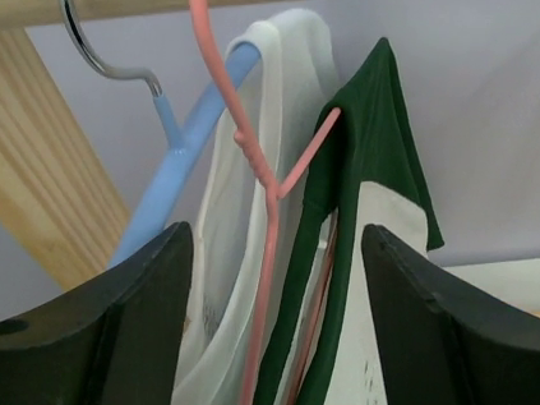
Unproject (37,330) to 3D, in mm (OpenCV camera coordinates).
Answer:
(-34, 18, 74)

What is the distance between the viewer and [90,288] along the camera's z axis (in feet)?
0.319

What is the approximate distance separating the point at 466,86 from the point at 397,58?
7.5 centimetres

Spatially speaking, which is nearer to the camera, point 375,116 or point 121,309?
point 121,309

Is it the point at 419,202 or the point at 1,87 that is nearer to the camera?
the point at 1,87

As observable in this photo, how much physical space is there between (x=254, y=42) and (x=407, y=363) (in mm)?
150

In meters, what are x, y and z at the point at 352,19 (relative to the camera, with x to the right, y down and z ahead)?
(0.063, -0.139, 0.370)

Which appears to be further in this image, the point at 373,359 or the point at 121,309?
the point at 373,359

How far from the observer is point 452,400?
0.251ft

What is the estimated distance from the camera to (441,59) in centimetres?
40.2

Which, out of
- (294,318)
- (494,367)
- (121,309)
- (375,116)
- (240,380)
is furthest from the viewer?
(375,116)

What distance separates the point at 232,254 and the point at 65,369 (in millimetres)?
163

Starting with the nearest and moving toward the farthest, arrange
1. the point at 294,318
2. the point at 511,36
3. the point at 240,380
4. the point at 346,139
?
1. the point at 240,380
2. the point at 294,318
3. the point at 346,139
4. the point at 511,36

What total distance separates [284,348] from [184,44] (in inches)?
10.13

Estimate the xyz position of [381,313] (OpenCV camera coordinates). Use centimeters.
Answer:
(2.9, 2.9, 12.9)

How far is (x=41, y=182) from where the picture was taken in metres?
0.168

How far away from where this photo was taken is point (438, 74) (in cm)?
41.5

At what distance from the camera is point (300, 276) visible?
246 millimetres

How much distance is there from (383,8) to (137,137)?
0.243 meters

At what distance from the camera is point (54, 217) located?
17.5 cm

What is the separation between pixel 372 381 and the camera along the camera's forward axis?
1.069ft

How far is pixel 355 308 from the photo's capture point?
0.303 m

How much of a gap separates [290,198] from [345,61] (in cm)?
19.7
